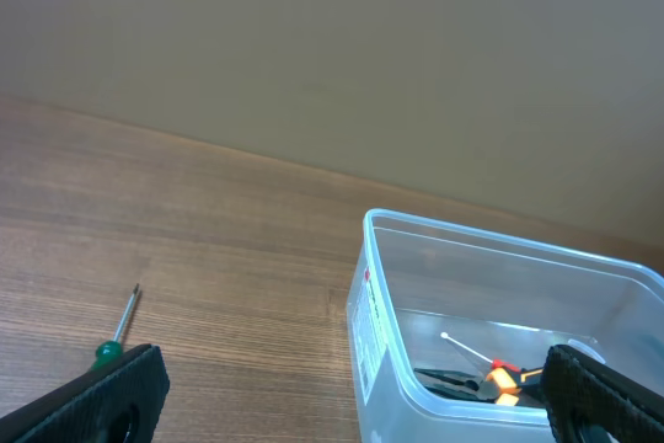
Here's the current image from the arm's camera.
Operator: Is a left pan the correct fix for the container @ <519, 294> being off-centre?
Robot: No
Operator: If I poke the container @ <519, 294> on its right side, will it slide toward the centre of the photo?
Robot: Yes
